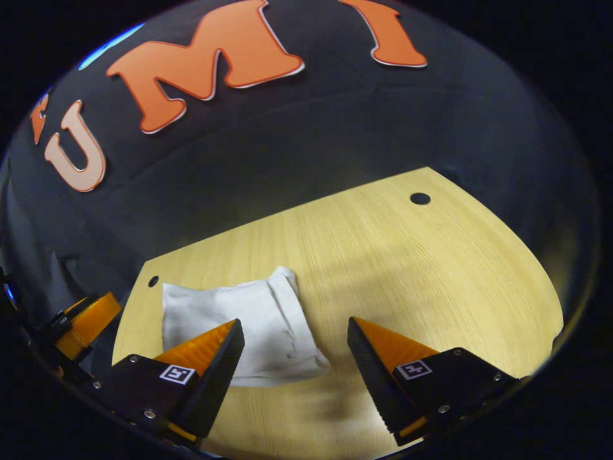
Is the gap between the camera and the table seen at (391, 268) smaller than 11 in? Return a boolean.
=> false
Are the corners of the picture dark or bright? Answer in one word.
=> Dark
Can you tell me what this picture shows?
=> A wide-angle view shows two black-and-orange gripper fingers over a light wooden surface with a folded white cloth, in front of a dark backdrop with large orange letters.
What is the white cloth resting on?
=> The white cloth is resting on a light wooden tabletop.
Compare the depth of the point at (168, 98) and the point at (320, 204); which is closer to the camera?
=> point at (168, 98)
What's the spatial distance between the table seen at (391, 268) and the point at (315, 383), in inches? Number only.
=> 10.2
